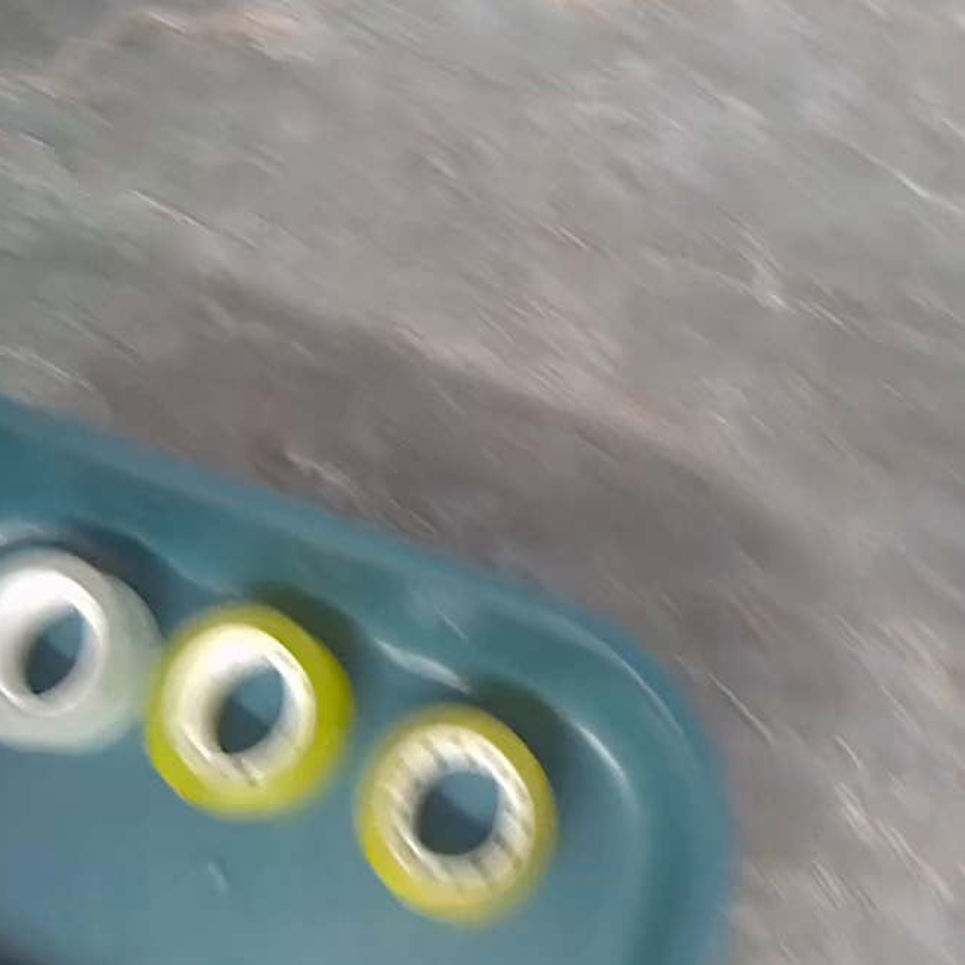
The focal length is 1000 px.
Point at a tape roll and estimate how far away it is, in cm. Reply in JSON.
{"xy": [243, 642], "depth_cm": 25.8}
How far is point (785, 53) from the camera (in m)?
0.31
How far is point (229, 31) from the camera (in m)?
0.32
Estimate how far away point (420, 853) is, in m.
0.25
